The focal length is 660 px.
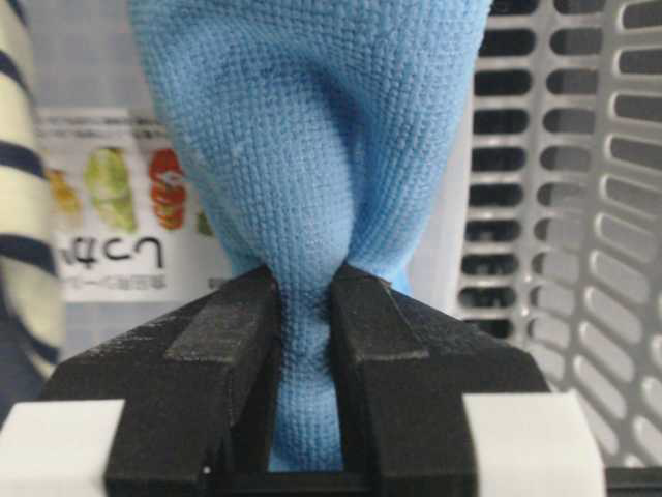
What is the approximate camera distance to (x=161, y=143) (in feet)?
0.59

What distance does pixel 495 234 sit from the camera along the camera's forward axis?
28.0 cm

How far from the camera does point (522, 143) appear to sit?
0.850ft

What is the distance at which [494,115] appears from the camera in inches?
10.07
